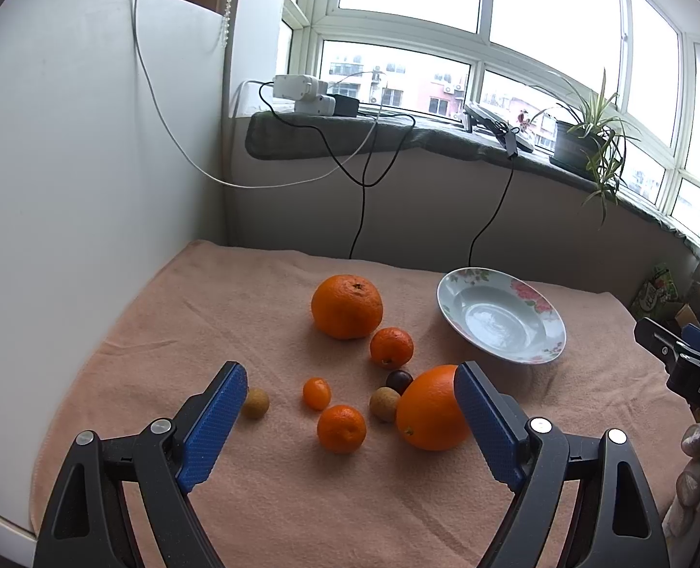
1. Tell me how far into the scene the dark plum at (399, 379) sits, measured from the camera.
The depth is 0.249 m.
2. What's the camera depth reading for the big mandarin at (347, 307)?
0.283 m or so.
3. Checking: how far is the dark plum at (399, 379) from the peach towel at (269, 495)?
Best guess: 0.145 m.
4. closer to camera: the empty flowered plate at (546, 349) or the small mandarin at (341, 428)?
The small mandarin is closer.
